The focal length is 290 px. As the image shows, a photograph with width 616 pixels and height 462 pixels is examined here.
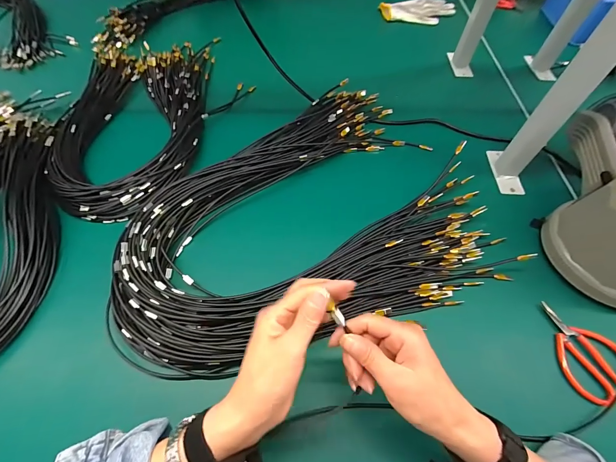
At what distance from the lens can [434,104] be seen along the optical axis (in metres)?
0.649

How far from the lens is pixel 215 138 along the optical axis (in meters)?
0.585

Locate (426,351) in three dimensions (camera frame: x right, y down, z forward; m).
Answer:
(0.096, 0.098, 0.239)

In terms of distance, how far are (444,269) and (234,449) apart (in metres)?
0.325

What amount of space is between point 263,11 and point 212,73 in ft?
0.767

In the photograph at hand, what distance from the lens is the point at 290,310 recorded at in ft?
0.797

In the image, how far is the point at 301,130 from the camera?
539 millimetres

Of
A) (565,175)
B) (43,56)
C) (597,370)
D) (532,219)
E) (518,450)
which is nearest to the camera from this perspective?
(518,450)

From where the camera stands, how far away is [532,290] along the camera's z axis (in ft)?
1.295

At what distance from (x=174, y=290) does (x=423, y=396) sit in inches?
12.01

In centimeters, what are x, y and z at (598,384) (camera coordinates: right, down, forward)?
(33.3, 17.6, 33.7)

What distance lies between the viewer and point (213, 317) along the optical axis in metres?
0.359

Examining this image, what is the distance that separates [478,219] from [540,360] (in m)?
0.205

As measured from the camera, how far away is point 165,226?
1.406 feet

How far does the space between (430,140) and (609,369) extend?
0.407m

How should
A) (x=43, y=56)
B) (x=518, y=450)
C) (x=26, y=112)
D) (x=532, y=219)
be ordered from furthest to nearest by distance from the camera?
(x=43, y=56) > (x=26, y=112) > (x=532, y=219) > (x=518, y=450)

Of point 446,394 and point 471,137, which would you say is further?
point 471,137

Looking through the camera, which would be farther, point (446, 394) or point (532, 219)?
point (532, 219)

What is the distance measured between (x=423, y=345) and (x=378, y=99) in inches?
21.51

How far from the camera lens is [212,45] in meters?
0.754

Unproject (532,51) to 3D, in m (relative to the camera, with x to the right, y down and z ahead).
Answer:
(0.544, -0.434, 0.711)

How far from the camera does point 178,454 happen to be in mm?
224

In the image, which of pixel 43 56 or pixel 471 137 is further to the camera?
pixel 43 56
